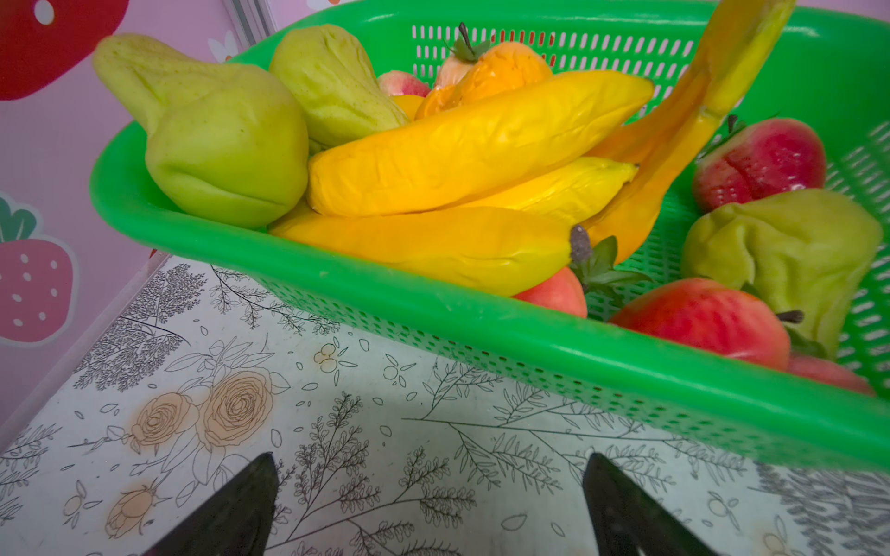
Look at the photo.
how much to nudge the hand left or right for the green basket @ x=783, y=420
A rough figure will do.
To be in line with the green basket @ x=783, y=420, the fingertips should slide 3 in right.
